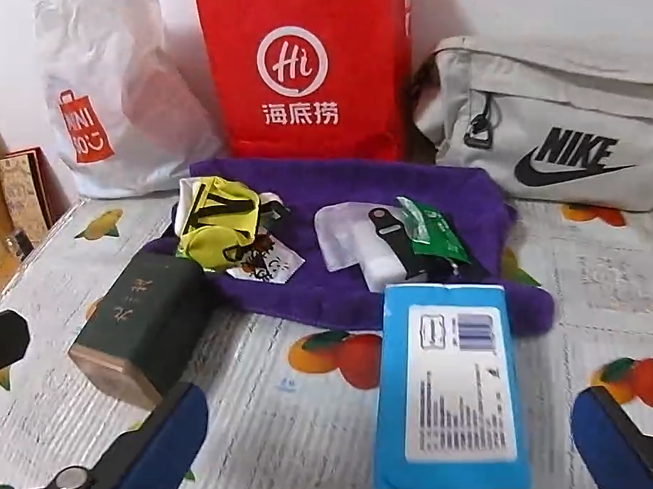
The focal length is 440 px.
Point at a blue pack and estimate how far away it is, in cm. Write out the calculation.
Position in the image: (450, 384)
Opposite edges: (377, 398), (520, 398)
Apparent size = 520 - 377 = 143 px
True size ≈ 8.8 cm
Depth = focal length × true size / apparent size = 440 × 8.8 / 143 = 27.1 cm
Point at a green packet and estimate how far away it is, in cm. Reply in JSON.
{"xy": [432, 228], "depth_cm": 40.7}
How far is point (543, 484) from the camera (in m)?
0.261
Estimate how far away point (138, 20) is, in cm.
38.3
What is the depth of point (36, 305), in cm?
38.9
